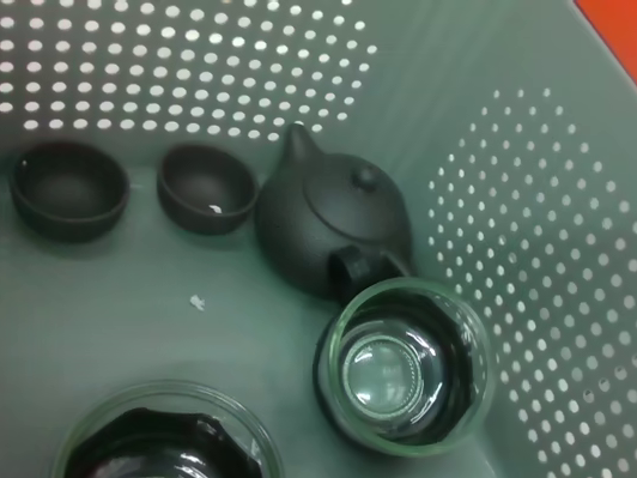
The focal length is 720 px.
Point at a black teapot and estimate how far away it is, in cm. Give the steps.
Position in the image: (333, 227)
Edge pixels: (264, 186), (410, 266)
Apparent size = √((410 - 264)² + (266 - 186)²) = 166 px
Actual size ≈ 7.9 cm
Distance = focal length · actual size / apparent size = 720 · 7.9 / 166 = 34.3 cm
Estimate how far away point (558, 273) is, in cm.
29.3
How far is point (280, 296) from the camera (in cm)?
35.5
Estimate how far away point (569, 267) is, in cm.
28.9
